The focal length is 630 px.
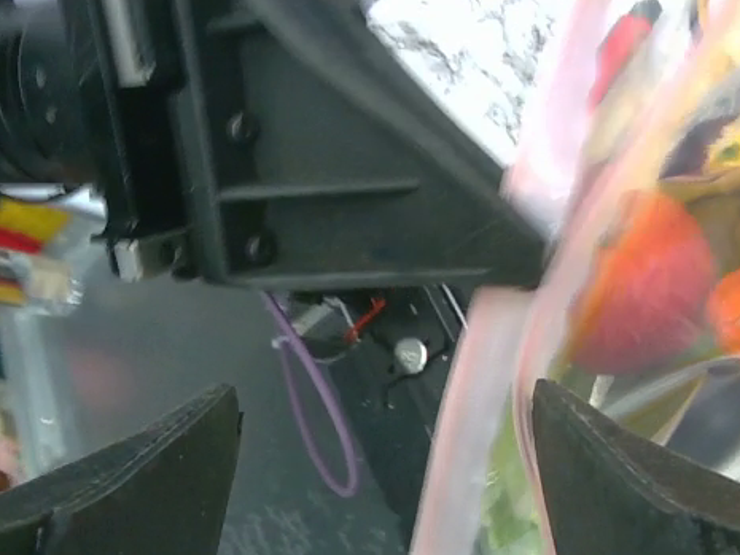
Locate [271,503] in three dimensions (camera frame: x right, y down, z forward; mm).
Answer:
(-88, 203, 556)

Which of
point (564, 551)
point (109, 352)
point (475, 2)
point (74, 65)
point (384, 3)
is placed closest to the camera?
point (564, 551)

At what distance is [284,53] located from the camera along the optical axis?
0.148 metres

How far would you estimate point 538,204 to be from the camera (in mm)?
140

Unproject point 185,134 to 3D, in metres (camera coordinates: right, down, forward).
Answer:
(-0.043, -0.033, 0.151)

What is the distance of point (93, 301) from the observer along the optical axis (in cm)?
75.9

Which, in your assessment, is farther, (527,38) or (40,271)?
(40,271)

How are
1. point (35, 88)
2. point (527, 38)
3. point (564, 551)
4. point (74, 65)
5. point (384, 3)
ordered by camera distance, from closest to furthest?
point (564, 551) → point (74, 65) → point (35, 88) → point (527, 38) → point (384, 3)

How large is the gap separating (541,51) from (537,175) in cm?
40.0

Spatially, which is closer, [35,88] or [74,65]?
[74,65]

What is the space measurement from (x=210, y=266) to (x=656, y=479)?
0.373 feet

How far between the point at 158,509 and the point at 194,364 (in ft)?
1.843

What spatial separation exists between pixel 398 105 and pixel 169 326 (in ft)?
1.918

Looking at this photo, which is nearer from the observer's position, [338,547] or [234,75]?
[234,75]

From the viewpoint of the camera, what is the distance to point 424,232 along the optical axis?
147mm

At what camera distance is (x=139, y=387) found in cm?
68.3

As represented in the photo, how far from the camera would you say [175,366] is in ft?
2.155

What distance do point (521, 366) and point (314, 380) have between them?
0.410 m

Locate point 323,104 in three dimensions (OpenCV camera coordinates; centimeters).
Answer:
(-1.0, -4.0, 14.8)

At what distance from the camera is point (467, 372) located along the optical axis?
14.5cm

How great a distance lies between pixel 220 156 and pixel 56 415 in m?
0.722

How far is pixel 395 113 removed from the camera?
0.139 meters

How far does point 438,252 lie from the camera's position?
0.146 metres
